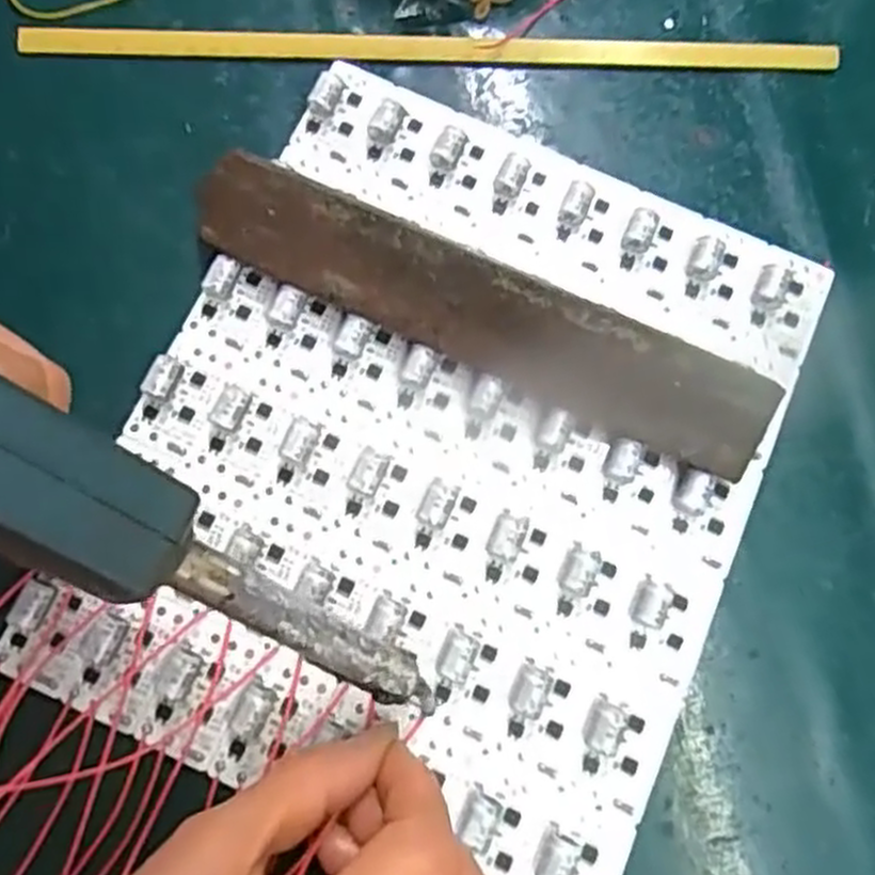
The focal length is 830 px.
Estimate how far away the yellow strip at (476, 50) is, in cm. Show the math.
Endpoints: (17, 40), (838, 60)
Real size: about 31.8 cm
Size in the image = sqrt((838 - 17)^2 + (60 - 40)^2) = 821 px
Distance = focal length * real size / size in the image = 830 * 31.8 / 821 = 32.1 cm
